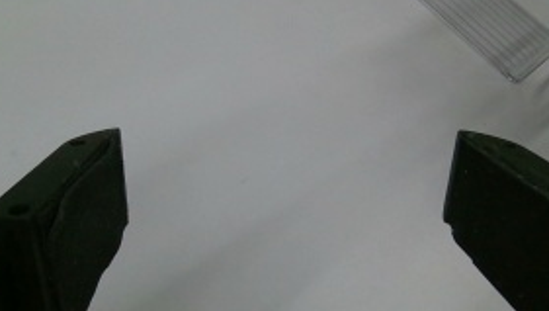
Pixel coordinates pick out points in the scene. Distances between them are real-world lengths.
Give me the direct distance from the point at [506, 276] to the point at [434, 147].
7.8 in
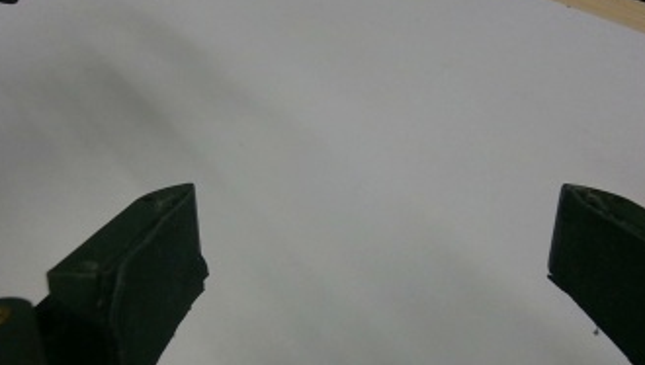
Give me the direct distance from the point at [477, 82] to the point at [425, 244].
5.6 in
